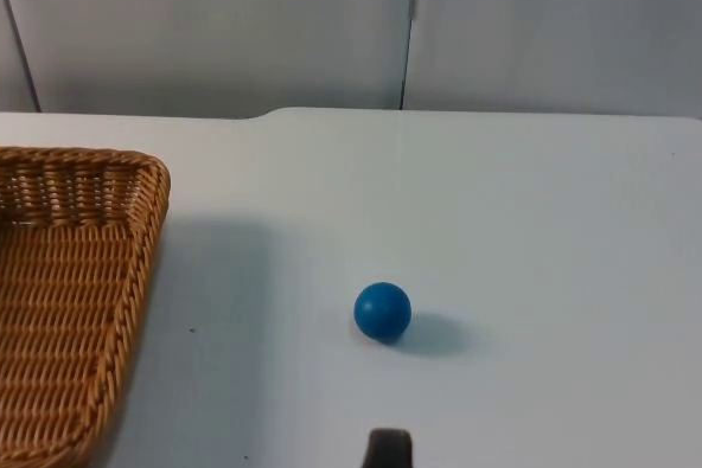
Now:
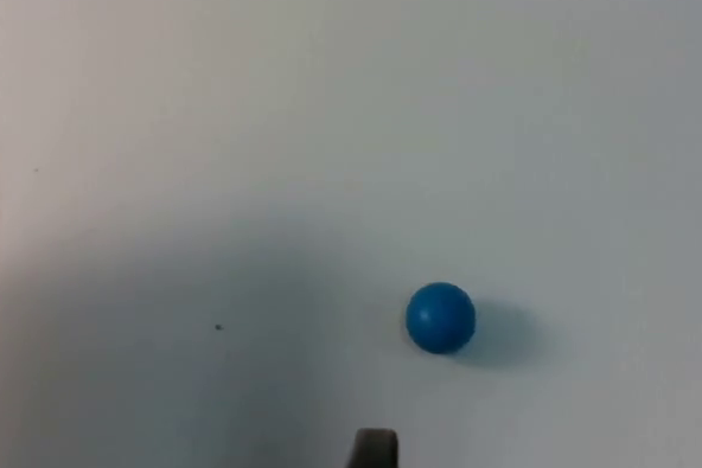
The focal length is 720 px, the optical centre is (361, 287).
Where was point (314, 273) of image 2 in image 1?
[275, 294]
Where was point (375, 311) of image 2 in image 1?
[327, 318]
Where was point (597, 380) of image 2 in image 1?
[515, 364]
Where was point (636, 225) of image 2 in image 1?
[533, 267]
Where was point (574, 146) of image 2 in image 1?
[480, 220]
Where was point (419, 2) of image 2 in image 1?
[356, 139]
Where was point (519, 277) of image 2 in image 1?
[445, 298]
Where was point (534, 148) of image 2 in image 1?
[449, 221]
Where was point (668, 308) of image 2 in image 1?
[566, 317]
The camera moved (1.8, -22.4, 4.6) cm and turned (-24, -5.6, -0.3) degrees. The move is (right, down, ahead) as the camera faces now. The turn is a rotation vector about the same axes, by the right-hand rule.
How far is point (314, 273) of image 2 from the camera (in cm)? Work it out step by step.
Same point in image 1: (275, 294)
Lens distortion: small
Without the rotation = (275, 294) rotated by (24, 5.6, 0.3) degrees = (343, -25)
Parallax in y = -25 - 273 = -298 px
Pixels from centre = -25 - 287 = -312 px
Depth = (focal length * move down - pixels from centre * move ahead) / parallax = (720 * (-22.4) - (-312) * 4.6) / (-298) = (-16128 - (-1435.2)) / (-298) = -14692.8 / (-298) = 49.3 cm
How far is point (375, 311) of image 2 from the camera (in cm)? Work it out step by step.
Same point in image 1: (327, 318)
Lens distortion: small
Without the rotation = (327, 318) rotated by (24, 5.6, 0.3) degrees = (399, 3)
Parallax in y = 3 - 311 = -308 px
Pixels from centre = 3 - 287 = -284 px
Depth = (focal length * move down - pixels from centre * move ahead) / parallax = (720 * (-22.4) - (-284) * 4.6) / (-308) = (-16128 - (-1306.4)) / (-308) = -14821.6 / (-308) = 48.1 cm
